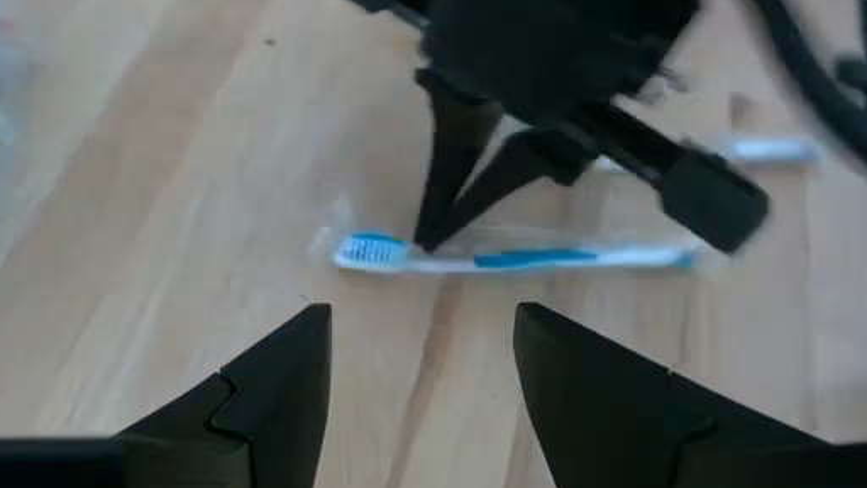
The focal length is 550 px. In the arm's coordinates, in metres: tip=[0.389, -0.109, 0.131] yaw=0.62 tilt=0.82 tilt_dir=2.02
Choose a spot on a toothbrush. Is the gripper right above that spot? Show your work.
Toothbrush: at (375, 253)
Where the gripper would land: (339, 411)
Gap right in the picture ~ 0.013 m
Gap up in the picture ~ 0.068 m
Picture right, in the arm's axes = (cos(yaw), sin(yaw)) = (cos(0.62), sin(0.62)) = (0.814, 0.581)
Picture up, in the arm's axes = (-sin(yaw), cos(yaw)) = (-0.581, 0.814)
Move = gap right * picture right + gap up * picture up = 0.013 * (0.814, 0.581) + 0.068 * (-0.581, 0.814) = (-0.029, 0.063) m
Target = tip + move = (0.389, -0.109) + (-0.029, 0.063) = (0.360, -0.046) m
Length of the move = sqrt((-0.029)**2 + 0.063**2) = 0.069 m
Lined up (within 0.02 m)? 0.069 >= 0.02, so no
